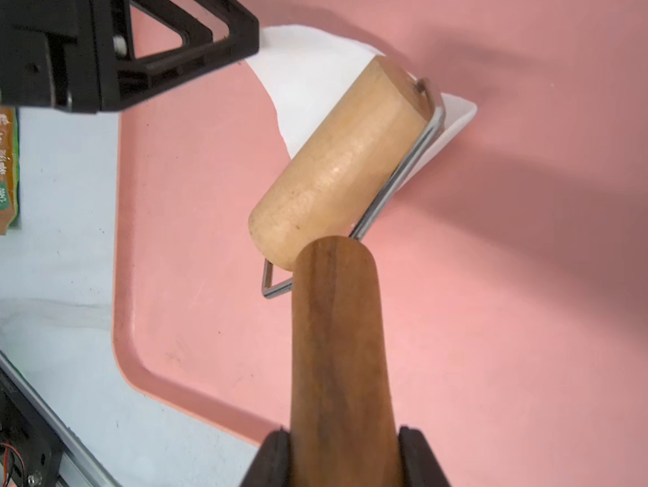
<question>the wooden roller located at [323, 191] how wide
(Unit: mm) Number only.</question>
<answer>35</answer>
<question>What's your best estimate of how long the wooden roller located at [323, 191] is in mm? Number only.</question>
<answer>89</answer>
